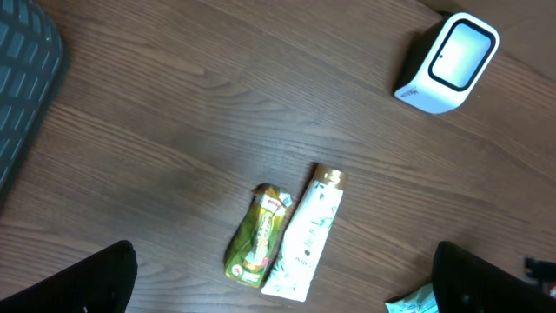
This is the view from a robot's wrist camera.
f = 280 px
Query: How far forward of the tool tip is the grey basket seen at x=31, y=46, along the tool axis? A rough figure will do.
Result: ~24 cm
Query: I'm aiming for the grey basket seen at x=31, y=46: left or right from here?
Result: Left
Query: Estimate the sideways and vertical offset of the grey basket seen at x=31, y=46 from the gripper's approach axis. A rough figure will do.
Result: 26 cm left; 5 cm up
